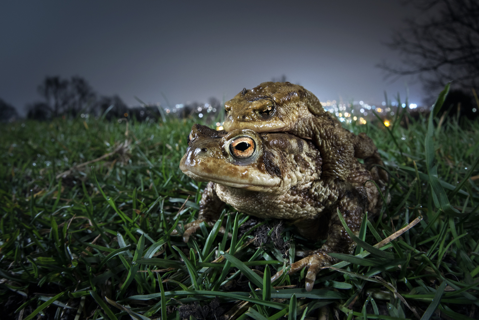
the depth at the spot at pixel [287, 103]? Answer in centimetres. I'd estimate 11.2 cm.
the depth at the green grass blade near [363, 242]? Answer in centimetres. I'd estimate 9.7 cm.
the depth at the spot at pixel [41, 243]? Answer in centimetres. I'd estimate 13.9 cm.
the depth at the spot at pixel [449, 229]? Answer in centimetres. I'd estimate 11.2 cm.
the depth at the spot at pixel [276, 200]? Answer in centimetres. I'd estimate 10.8 cm.
